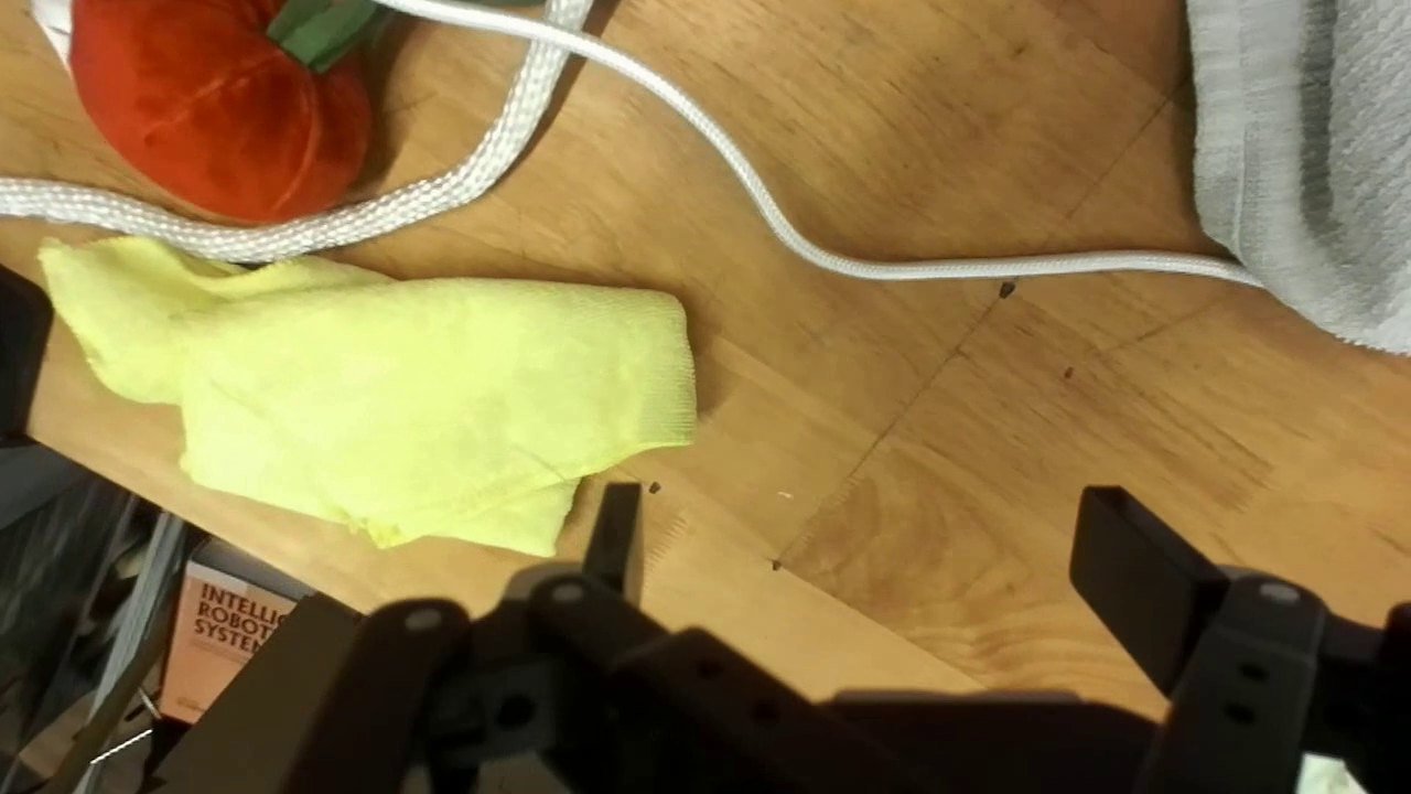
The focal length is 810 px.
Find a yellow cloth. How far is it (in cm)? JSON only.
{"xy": [419, 398], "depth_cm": 29.8}
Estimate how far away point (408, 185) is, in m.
0.306
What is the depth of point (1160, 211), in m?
0.280
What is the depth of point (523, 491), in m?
0.320
